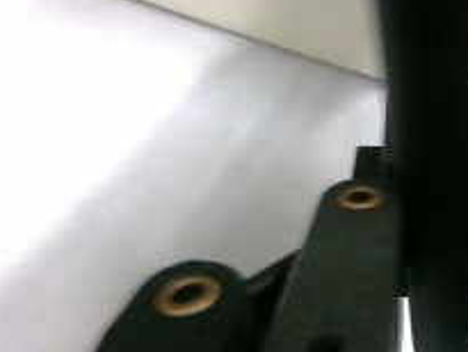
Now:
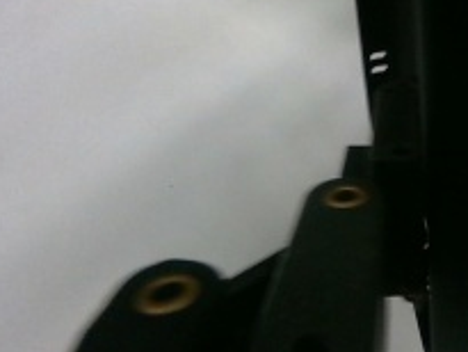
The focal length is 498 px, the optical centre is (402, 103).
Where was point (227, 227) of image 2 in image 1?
[83, 272]
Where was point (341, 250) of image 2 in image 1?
on the gripper
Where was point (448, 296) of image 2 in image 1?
on the gripper
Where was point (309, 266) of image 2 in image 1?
on the gripper
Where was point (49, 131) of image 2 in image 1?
out of view
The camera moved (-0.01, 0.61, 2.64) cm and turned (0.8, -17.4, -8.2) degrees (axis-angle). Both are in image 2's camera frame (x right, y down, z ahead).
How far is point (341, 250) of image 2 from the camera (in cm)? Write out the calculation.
In image 1: it moves with the camera, so can't triangulate
Depth by eye ≈ 6.4 cm
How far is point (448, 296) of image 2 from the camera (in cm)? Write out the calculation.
In image 1: it moves with the camera, so can't triangulate
Depth by eye ≈ 7.2 cm
